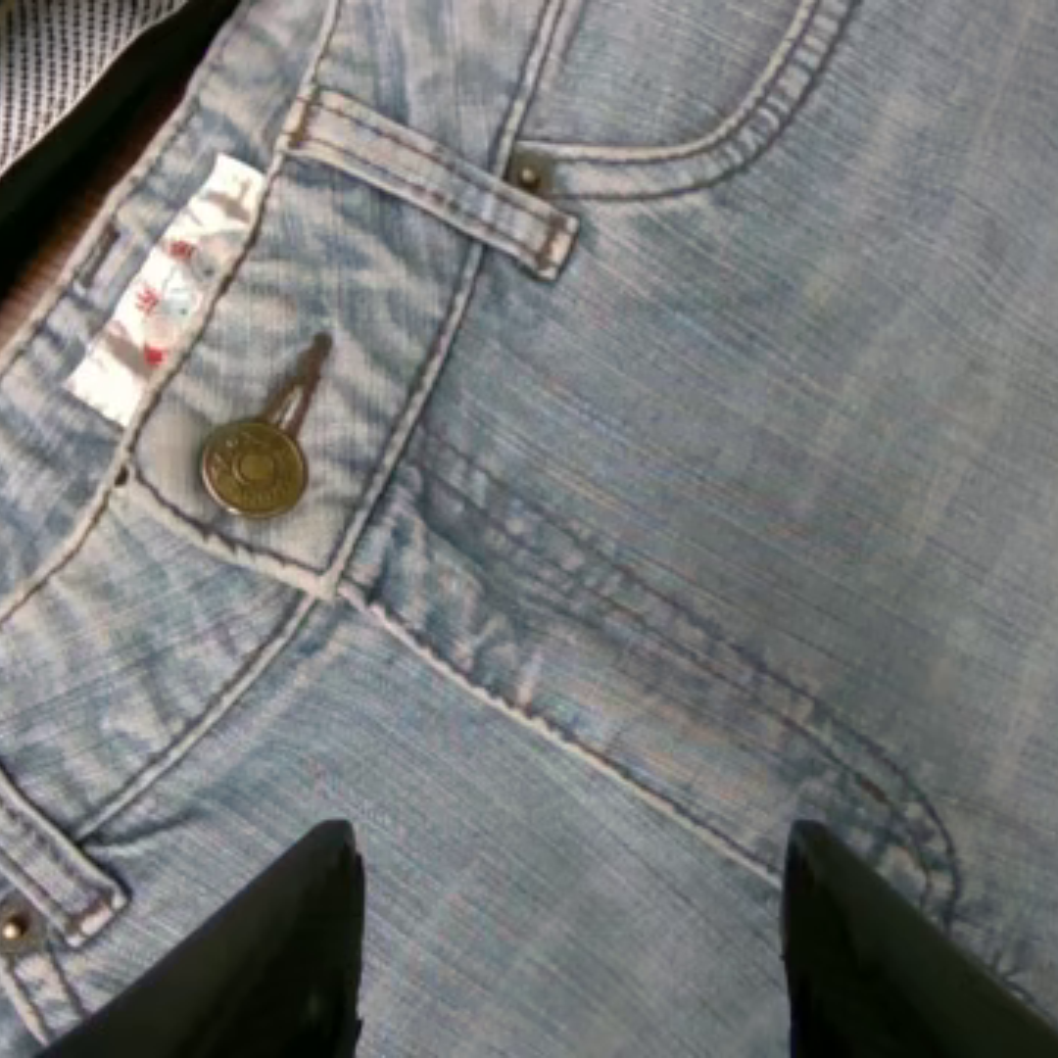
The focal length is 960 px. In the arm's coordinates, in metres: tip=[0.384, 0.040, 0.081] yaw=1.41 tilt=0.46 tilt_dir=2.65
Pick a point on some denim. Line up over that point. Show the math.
Denim: pixel (915, 442)
Spot straight below the gripper: (499, 692)
Offset right in the picture ≈ 0.087 m
Offset up in the picture ≈ 0.051 m
Picture right, in the arm's axes = (cos(yaw), sin(yaw)) = (cos(1.41), sin(1.41)) = (0.160, 0.987)
Picture up, in the arm's axes = (-sin(yaw), cos(yaw)) = (-0.987, 0.160)
Move = offset right × picture right + offset up × picture up = 0.087 × (0.160, 0.987) + 0.051 × (-0.987, 0.160) = (-0.036, 0.094) m
New position = tip + move = (0.384, 0.040) + (-0.036, 0.094) = (0.348, 0.134) m
Distance to move = √((-0.036)² + 0.094²) = 0.101 m
Lined up to begin with (within 0.02 m)? 0.101 ≥ 0.02, so no
